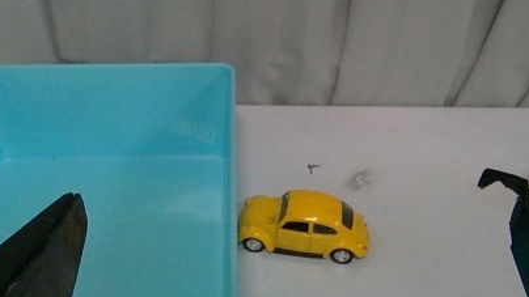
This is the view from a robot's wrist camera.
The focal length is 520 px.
Operator: Please say distance from gripper finger tip until the yellow beetle toy at <304, 225>.
Robot: 316 mm.
